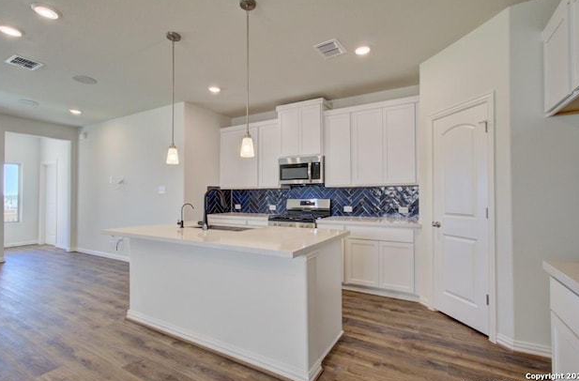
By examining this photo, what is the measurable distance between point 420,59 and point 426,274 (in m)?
2.32

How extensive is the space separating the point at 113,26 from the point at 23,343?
2.77m

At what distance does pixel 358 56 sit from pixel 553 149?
6.17 feet

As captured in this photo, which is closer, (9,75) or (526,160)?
(526,160)

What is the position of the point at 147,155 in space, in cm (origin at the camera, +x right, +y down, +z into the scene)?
(-244, -60, 479)

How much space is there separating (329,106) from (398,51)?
143 cm

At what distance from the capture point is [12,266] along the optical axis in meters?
4.78

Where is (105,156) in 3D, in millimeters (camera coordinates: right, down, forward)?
(-3611, -671, 5468)

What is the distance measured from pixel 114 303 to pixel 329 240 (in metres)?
2.70

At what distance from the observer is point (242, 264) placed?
2029 mm

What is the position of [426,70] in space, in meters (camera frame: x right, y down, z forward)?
(1.49, -1.30, 3.06)

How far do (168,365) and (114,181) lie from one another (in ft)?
14.2

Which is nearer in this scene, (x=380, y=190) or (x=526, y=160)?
(x=526, y=160)

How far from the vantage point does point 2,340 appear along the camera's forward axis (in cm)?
235

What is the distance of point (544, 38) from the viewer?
206 centimetres

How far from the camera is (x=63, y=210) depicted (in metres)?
6.37

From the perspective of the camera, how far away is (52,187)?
679 cm

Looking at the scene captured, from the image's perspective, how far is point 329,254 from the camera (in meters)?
2.21

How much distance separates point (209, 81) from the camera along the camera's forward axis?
358 cm

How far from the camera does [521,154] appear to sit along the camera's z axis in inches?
84.6

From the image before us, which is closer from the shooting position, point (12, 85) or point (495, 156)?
point (495, 156)

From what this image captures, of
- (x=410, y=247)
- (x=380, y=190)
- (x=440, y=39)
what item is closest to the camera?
(x=440, y=39)

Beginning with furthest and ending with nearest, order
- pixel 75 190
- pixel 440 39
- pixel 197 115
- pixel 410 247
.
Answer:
pixel 75 190
pixel 197 115
pixel 410 247
pixel 440 39
